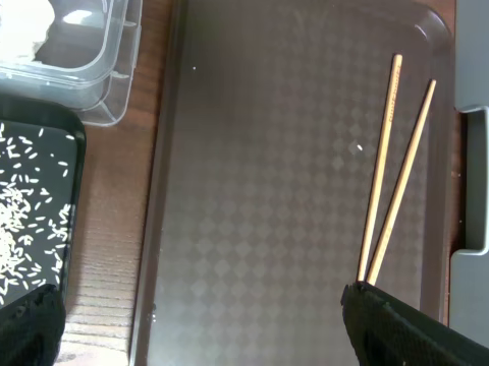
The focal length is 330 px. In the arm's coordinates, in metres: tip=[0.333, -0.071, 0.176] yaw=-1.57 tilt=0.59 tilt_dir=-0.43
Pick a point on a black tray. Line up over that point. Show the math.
Black tray: at (25, 115)
Going straight down, the gripper lands at: (139, 241)
Error right in the image: about -0.088 m
Error up in the image: about 0.096 m
Image right, in the arm's axes = (cos(yaw), sin(yaw)) = (cos(-1.57), sin(-1.57)) = (0.001, -1.000)
Image up, in the arm's axes = (-sin(yaw), cos(yaw)) = (1.000, 0.001)
Move = error right * image right + error up * image up = -0.088 * (0.001, -1.000) + 0.096 * (1.000, 0.001) = (0.096, 0.088) m
New position = tip + move = (0.333, -0.071) + (0.096, 0.088) = (0.429, 0.017) m
Distance to move = sqrt(0.096^2 + 0.088^2) = 0.130 m
Lined up before moving (within 0.02 m)? 0.130 >= 0.02, so no
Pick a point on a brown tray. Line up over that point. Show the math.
Brown tray: at (278, 64)
Going straight down, the gripper lands at: (139, 241)
Error right in the image: about 0.125 m
Error up in the image: about 0.162 m
Image right, in the arm's axes = (cos(yaw), sin(yaw)) = (cos(-1.57), sin(-1.57)) = (0.001, -1.000)
Image up, in the arm's axes = (-sin(yaw), cos(yaw)) = (1.000, 0.001)
Move = error right * image right + error up * image up = 0.125 * (0.001, -1.000) + 0.162 * (1.000, 0.001) = (0.162, -0.125) m
New position = tip + move = (0.333, -0.071) + (0.162, -0.125) = (0.495, -0.196) m
Distance to move = sqrt(0.162^2 + (-0.125)^2) = 0.205 m
Lined up before moving (within 0.02 m)? 0.205 >= 0.02, so no
